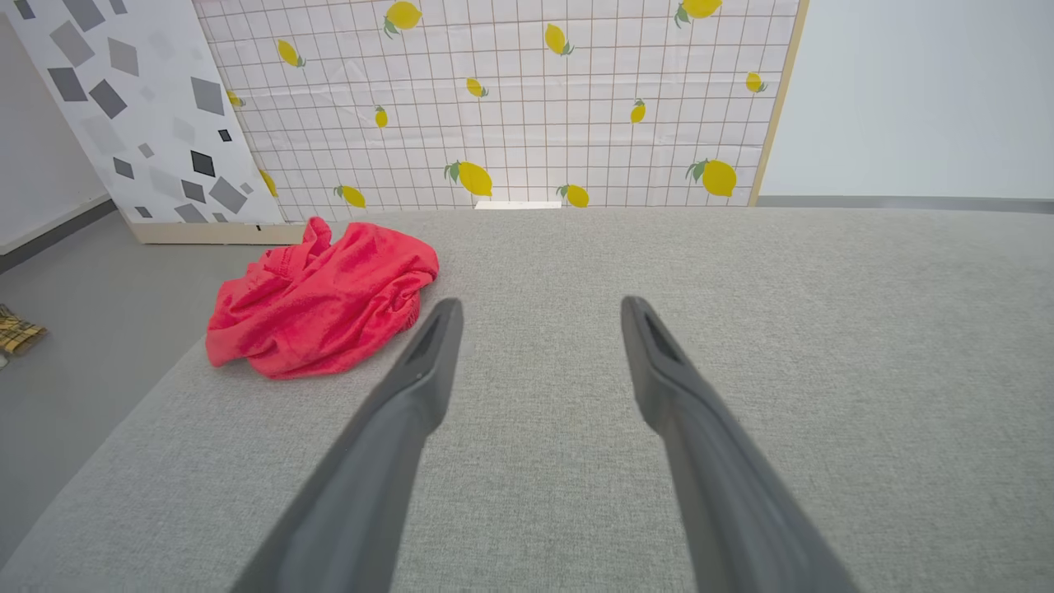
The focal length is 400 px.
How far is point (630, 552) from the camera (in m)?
0.196
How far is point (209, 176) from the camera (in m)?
1.057
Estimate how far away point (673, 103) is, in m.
0.849
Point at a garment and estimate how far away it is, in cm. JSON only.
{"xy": [324, 299], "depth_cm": 28.0}
